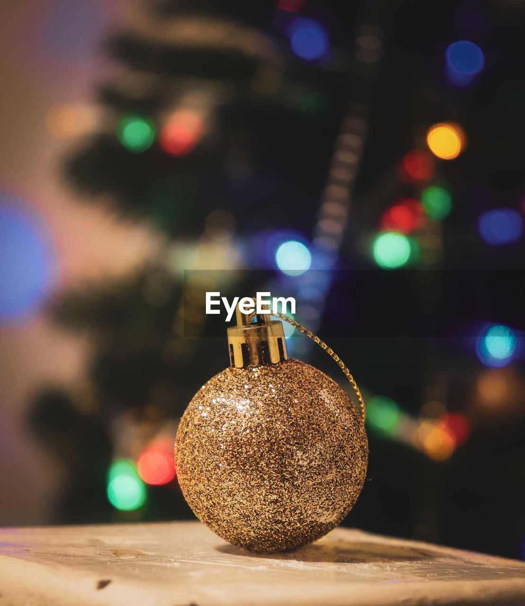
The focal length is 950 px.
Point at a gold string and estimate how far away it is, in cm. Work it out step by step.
Location: (332, 356)
Endpoints: (271, 311), (365, 417)
Size in the image = √((365 − 271)² + (417 − 311)²) = 142 px
True size ≈ 3.0 cm
Distance from the camera = focal length × true size ÷ size in the image = 950 × 3.0 ÷ 142 = 20.1 cm
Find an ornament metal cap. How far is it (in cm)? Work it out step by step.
Location: (256, 341)
Endpoints: (227, 332), (285, 349)
Size in the image = √((285 − 227)² + (349 − 332)²) = 60 px
True size ≈ 1.2 cm
Distance from the camera = focal length × true size ÷ size in the image = 950 × 1.2 ÷ 60 = 19.0 cm
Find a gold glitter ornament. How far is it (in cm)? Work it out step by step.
Location: (270, 445)
Endpoints: (257, 316), (282, 549)
Size in the image = √((282 − 257)² + (549 − 316)²) = 234 px
True size ≈ 4.6 cm
Distance from the camera = focal length × true size ÷ size in the image = 950 × 4.6 ÷ 234 = 18.7 cm
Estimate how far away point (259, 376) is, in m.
0.189
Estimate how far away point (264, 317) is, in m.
0.195
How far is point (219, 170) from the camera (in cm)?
32.0
